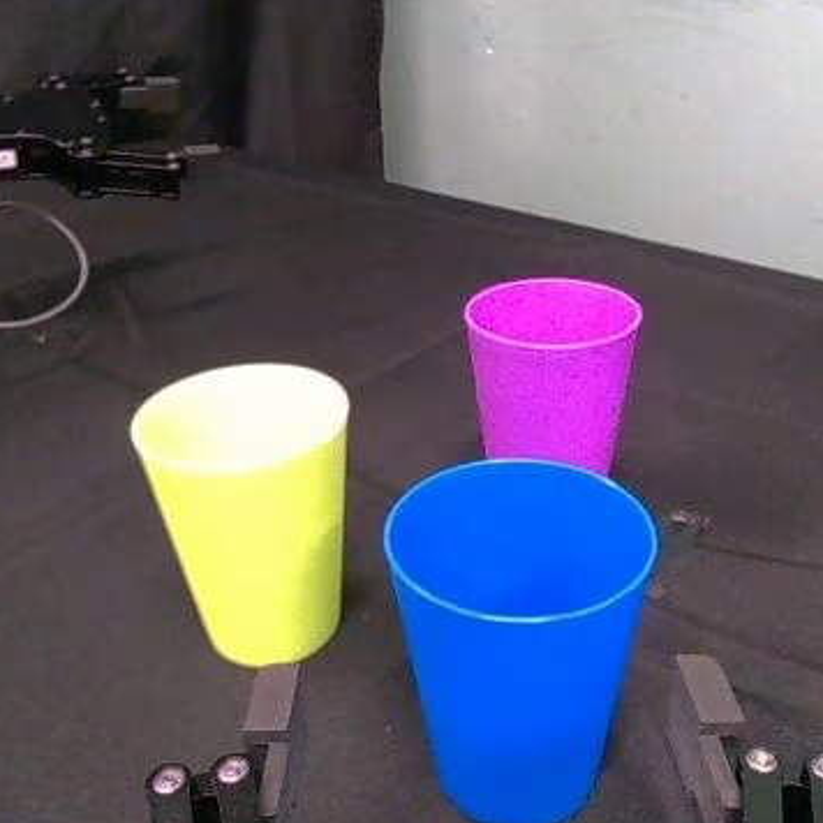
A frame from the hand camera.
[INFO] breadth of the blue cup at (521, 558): 5.4 cm
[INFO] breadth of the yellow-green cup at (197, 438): 5.2 cm
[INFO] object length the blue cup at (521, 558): 9.3 cm
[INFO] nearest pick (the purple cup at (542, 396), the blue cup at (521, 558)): The blue cup
